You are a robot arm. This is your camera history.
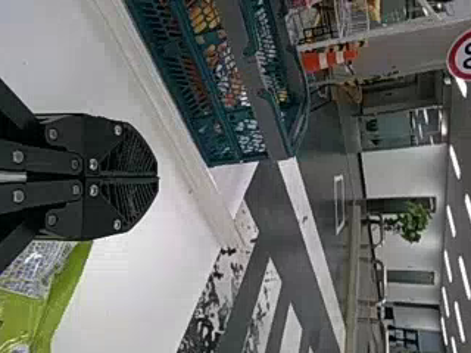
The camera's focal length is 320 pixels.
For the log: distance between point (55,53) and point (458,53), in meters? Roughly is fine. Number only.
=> 3.2
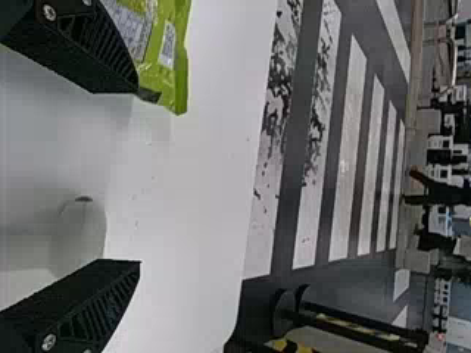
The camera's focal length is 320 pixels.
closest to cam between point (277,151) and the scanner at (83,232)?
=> scanner at (83,232)
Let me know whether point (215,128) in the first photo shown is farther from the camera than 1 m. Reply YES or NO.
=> NO.
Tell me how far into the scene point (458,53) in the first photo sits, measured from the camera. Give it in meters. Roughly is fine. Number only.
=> 2.6
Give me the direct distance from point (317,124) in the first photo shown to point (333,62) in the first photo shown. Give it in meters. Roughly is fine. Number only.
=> 1.9
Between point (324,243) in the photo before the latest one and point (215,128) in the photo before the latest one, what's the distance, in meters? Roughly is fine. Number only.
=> 4.6
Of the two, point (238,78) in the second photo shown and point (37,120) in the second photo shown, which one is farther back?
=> point (238,78) in the second photo shown
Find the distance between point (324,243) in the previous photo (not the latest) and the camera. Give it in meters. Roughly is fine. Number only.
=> 4.8
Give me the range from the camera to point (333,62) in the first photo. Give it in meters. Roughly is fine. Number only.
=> 3.2
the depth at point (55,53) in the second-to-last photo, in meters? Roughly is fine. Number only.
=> 0.3
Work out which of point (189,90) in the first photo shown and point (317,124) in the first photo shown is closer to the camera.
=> point (189,90) in the first photo shown
